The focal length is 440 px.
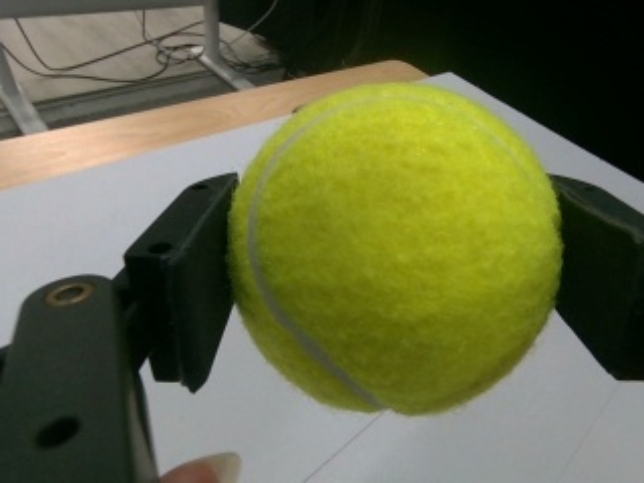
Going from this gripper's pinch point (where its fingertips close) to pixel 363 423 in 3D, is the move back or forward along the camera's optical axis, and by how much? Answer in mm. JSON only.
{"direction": "forward", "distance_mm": 142}

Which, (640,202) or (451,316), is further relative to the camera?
(640,202)

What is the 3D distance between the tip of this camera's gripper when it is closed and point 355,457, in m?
0.177

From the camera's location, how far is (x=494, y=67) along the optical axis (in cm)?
128.1

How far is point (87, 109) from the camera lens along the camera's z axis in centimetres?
169.3

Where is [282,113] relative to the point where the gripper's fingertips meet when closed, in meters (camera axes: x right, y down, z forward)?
(-0.060, -0.148, 0.421)

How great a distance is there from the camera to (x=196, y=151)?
41.6 centimetres

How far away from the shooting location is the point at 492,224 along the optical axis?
0.076m

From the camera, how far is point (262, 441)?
236 mm

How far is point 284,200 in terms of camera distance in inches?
3.27

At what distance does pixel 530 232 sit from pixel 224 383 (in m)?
0.219

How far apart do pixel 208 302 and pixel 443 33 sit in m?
1.543

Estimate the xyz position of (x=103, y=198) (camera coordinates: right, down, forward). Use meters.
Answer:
(-0.170, -0.034, 0.356)

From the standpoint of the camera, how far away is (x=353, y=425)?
9.75 inches

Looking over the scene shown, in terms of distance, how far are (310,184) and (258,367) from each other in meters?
0.210

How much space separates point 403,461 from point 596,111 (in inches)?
44.21

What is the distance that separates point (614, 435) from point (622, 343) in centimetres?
24.7

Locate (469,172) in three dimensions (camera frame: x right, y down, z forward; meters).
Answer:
(0.027, -0.013, 0.077)

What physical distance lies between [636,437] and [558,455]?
6.2cm

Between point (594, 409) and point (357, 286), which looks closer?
point (357, 286)

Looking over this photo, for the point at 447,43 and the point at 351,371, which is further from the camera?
the point at 447,43

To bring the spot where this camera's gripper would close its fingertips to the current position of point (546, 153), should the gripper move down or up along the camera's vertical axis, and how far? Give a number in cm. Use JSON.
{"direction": "up", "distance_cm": 10.2}

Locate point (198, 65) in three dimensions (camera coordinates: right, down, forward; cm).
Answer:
(-56.9, -81.7, 207.8)

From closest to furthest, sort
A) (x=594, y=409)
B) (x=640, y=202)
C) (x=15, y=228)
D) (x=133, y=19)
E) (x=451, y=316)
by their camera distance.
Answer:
(x=451, y=316) < (x=594, y=409) < (x=15, y=228) < (x=640, y=202) < (x=133, y=19)

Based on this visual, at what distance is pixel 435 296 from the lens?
7.5 cm

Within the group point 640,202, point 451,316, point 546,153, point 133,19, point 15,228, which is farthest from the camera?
point 133,19

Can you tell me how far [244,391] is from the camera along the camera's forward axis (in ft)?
0.840
